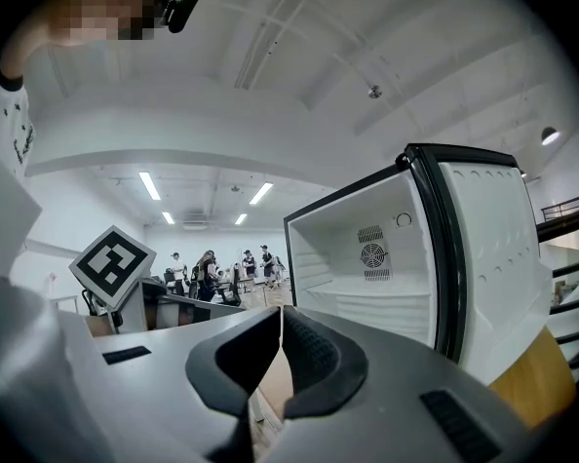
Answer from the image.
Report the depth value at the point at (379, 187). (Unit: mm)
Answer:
278 mm
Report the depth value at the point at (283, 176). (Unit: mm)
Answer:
1811 mm
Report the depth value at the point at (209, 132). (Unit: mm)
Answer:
1225 mm
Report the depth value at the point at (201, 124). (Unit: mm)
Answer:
1194 mm
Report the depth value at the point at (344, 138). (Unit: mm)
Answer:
2534 mm
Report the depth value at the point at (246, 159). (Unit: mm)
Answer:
1393 mm
